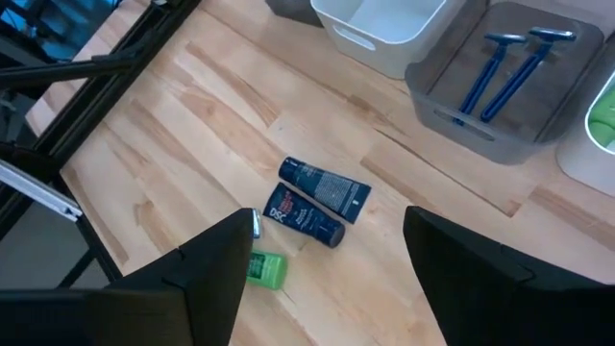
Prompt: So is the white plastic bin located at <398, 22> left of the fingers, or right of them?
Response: right

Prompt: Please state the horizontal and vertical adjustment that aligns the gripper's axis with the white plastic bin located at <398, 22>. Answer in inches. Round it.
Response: right 4 inches, then up 4 inches

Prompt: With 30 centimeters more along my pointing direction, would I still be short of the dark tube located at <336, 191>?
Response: no

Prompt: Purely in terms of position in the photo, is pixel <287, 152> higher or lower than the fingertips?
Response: higher

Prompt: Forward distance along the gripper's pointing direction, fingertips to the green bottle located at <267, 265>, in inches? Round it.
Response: 7 inches

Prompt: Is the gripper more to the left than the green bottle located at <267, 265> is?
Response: no

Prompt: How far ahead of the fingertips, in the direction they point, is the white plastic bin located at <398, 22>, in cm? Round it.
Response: 35 centimeters

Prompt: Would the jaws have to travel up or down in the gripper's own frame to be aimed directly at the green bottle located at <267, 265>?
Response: down

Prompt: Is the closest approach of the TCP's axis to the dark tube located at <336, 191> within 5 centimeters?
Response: no

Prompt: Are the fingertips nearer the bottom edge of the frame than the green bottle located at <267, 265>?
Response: no

